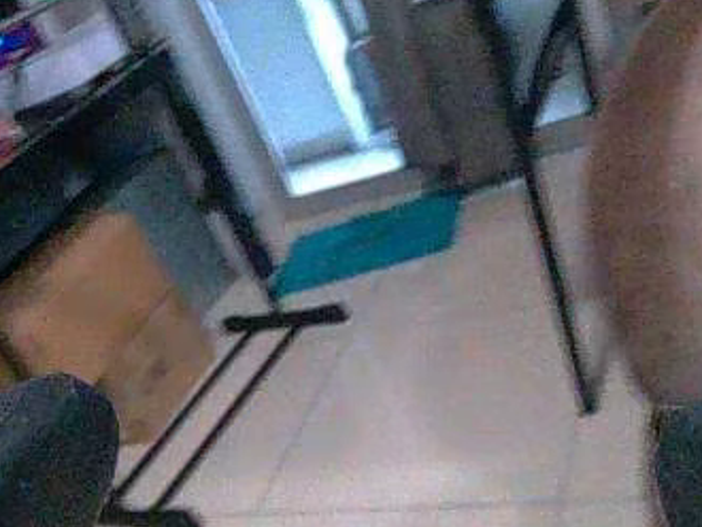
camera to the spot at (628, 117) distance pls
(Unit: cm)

78.0cm.

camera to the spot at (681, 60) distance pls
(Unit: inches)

30.9in.

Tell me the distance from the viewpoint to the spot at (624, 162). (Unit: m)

0.760m.

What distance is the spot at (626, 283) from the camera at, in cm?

74.0cm.

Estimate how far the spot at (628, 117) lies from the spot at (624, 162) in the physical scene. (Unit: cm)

4.5cm.

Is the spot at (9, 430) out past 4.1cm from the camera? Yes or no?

Yes.

